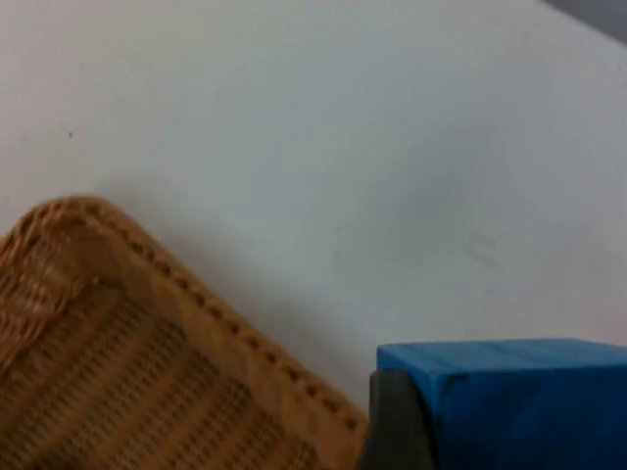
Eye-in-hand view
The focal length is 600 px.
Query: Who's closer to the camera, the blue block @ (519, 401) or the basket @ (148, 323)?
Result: The blue block
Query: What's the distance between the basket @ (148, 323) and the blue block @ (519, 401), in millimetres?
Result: 277 millimetres
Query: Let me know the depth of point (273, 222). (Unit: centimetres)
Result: 38.4 centimetres
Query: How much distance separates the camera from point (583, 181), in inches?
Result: 15.9 inches
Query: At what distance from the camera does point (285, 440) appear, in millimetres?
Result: 334 millimetres
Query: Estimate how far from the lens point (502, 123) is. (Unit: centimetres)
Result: 41.4 centimetres
